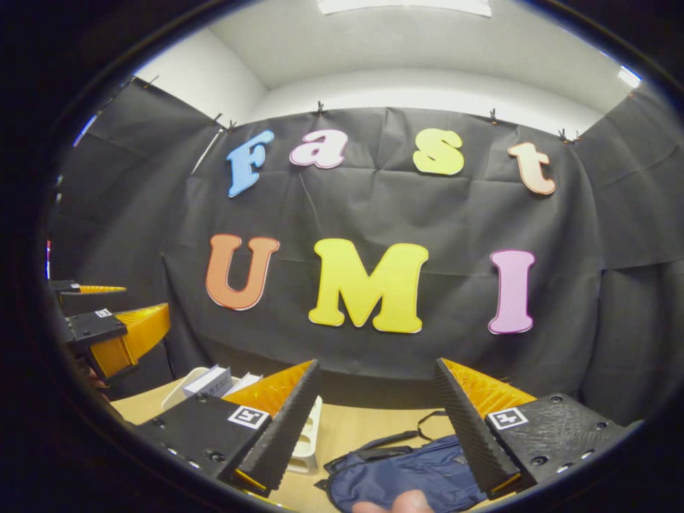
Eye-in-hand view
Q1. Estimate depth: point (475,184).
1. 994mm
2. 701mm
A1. 2. 701mm

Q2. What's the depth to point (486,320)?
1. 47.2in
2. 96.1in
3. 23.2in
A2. 3. 23.2in

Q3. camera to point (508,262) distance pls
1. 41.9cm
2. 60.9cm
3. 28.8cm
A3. 2. 60.9cm

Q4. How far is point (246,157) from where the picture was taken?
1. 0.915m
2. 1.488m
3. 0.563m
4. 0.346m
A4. 1. 0.915m

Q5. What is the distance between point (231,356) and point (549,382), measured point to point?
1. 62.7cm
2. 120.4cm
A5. 2. 120.4cm

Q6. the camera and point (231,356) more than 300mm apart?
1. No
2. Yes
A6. 2. Yes

